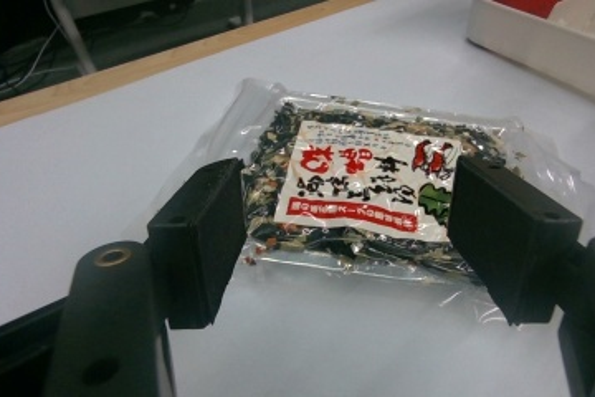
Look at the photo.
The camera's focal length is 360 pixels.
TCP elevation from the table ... 105 millimetres
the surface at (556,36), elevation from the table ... 44 millimetres
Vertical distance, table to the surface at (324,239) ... 15 millimetres
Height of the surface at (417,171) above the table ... 15 millimetres
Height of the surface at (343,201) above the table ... 17 millimetres
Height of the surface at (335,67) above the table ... 0 millimetres
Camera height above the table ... 182 millimetres
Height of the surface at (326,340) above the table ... 0 millimetres
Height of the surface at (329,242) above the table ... 16 millimetres
